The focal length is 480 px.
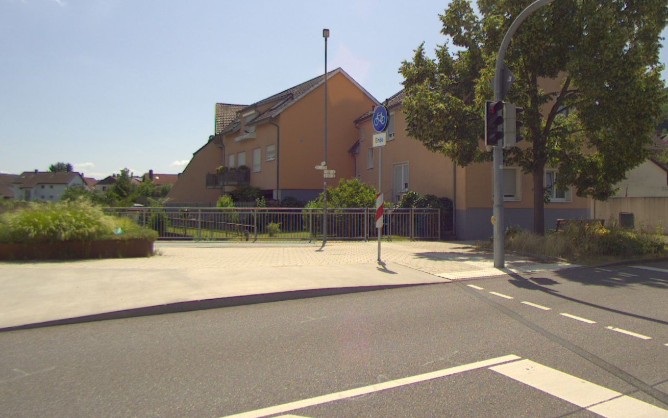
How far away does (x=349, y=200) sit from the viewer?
2098 cm

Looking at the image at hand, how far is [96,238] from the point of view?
10.7 m

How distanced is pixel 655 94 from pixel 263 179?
24903 mm

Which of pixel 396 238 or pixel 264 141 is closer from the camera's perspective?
pixel 396 238

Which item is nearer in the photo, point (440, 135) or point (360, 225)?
point (440, 135)

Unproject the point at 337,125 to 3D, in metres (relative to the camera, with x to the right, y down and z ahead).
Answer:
(0.30, -5.36, 32.07)

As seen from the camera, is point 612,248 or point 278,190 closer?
point 612,248

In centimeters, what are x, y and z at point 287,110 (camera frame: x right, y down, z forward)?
(-297, -613, 3118)

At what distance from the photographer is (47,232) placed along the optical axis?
10198mm

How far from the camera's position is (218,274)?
26.8 feet

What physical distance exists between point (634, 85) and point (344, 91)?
2079 centimetres

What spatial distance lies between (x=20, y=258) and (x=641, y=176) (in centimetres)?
3566

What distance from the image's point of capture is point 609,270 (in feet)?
30.3

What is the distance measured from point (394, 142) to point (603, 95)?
14.8 metres

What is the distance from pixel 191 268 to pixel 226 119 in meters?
34.2

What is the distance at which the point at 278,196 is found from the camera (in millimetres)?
31313

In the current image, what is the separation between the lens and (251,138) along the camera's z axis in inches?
1367

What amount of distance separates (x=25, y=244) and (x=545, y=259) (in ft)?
35.8

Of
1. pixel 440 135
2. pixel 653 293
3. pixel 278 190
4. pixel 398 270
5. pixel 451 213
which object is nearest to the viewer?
pixel 653 293

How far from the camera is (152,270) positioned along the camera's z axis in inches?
329

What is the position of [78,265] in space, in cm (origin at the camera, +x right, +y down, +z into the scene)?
(-443, 94, 876)

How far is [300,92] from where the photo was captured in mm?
31238

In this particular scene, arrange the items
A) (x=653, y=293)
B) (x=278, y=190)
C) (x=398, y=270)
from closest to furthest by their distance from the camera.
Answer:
1. (x=653, y=293)
2. (x=398, y=270)
3. (x=278, y=190)
